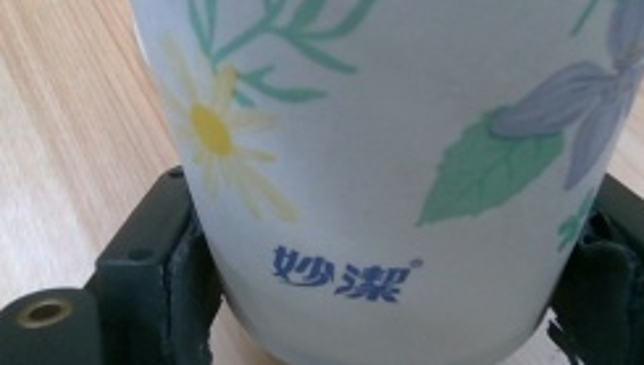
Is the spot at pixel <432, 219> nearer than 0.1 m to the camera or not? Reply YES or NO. YES
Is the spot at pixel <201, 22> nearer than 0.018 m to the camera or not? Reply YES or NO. NO
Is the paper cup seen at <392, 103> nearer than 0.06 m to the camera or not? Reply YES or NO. YES
